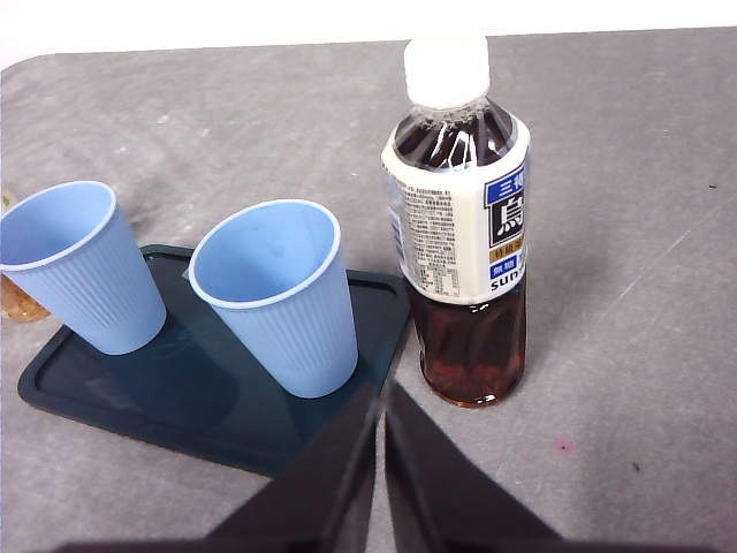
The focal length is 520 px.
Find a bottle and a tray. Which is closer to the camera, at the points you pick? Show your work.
Bottle: pixel (454, 158), depth ≈ 19.4 cm
Tray: pixel (190, 394), depth ≈ 34.7 cm
Comparison: 19.4 < 34.7
Answer: bottle
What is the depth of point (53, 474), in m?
0.33
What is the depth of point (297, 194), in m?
0.49
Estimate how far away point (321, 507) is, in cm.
7.3
